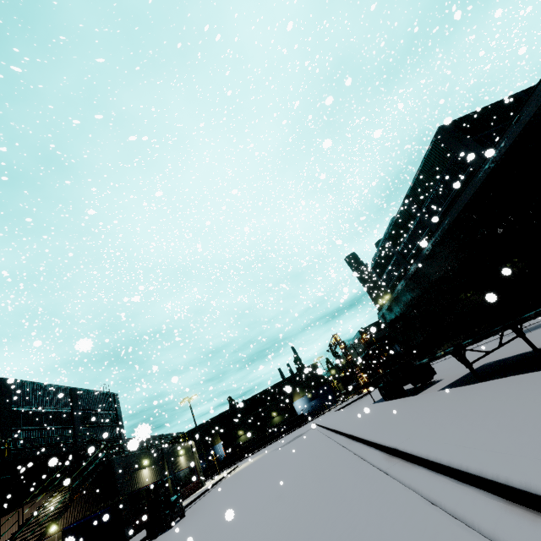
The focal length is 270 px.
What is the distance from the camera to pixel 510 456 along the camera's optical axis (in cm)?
265

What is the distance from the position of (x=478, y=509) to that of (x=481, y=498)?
6.4 inches

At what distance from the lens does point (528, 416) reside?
3.41 meters

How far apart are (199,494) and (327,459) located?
1898 cm

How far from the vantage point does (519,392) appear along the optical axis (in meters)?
4.42

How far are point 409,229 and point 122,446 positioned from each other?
144 feet

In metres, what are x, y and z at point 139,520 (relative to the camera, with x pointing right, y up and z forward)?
(-9.40, -17.98, 19.47)

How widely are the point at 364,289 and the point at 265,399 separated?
215 feet

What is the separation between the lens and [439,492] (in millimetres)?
3238

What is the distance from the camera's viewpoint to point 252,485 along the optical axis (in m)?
13.1

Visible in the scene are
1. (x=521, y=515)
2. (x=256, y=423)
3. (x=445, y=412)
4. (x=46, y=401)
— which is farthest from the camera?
(x=256, y=423)

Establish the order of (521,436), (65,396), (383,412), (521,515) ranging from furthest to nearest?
1. (65,396)
2. (383,412)
3. (521,436)
4. (521,515)

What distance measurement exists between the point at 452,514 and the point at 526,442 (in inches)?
42.4

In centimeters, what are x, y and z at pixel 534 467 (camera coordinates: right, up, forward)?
(223, -167, 229)

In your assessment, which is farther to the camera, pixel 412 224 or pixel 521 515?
pixel 412 224

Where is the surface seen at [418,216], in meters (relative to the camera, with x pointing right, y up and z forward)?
(16.02, 5.80, 29.22)

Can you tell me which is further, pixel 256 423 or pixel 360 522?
pixel 256 423

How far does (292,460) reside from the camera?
1407 cm

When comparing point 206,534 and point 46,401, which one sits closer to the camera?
point 206,534

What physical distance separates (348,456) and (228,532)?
380 cm

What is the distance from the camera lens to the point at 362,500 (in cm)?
445

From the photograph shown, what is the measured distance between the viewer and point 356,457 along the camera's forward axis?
7402 millimetres

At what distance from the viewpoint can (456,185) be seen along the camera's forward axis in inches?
264
